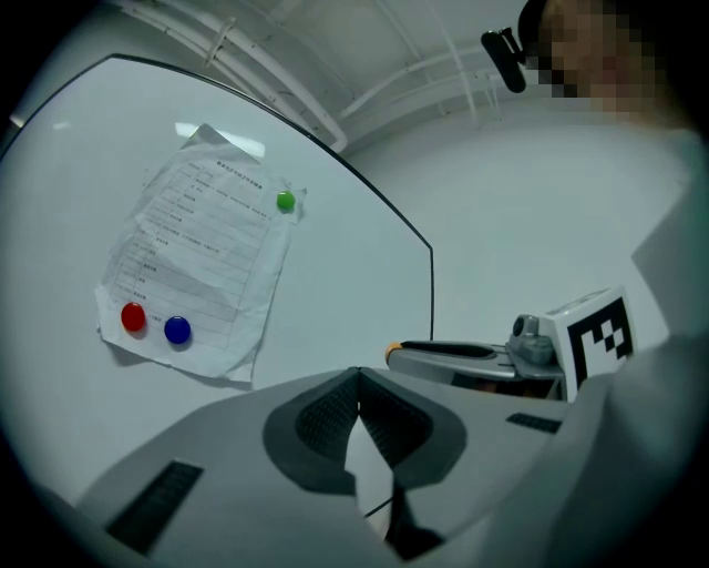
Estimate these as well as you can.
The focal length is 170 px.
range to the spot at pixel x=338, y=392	7.8 centimeters
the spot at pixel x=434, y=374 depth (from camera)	10.7 centimeters
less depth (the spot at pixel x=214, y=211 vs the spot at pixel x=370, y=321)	the spot at pixel x=214, y=211
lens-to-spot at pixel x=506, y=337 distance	51.1 centimeters
